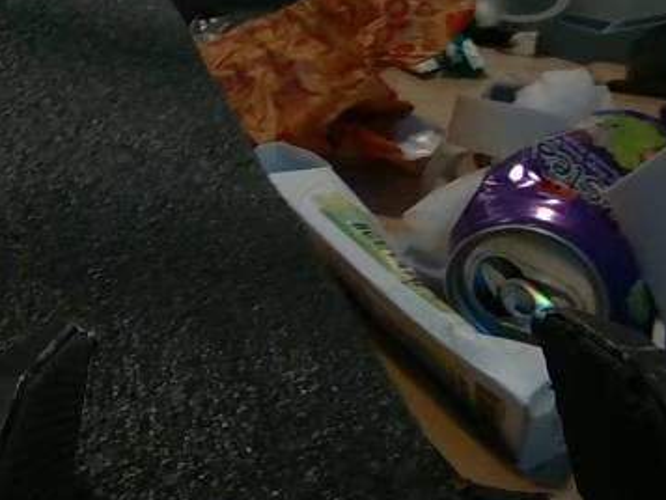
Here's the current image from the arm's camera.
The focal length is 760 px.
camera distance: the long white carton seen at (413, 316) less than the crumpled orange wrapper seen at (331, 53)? Yep.
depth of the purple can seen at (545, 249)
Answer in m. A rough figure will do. The z-distance from the camera to the purple can seen at (545, 249) is 0.24 m.
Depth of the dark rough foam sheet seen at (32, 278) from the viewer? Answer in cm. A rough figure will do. In this image, the depth of the dark rough foam sheet seen at (32, 278) is roughly 15 cm.
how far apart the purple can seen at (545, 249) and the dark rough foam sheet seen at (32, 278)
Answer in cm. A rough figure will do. As the crow flies, the purple can seen at (545, 249) to the dark rough foam sheet seen at (32, 278) is 15 cm.
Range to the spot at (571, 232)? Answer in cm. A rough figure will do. The spot at (571, 232) has a depth from the camera of 24 cm.
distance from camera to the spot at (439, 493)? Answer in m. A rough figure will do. From the lens, the spot at (439, 493) is about 0.17 m away.
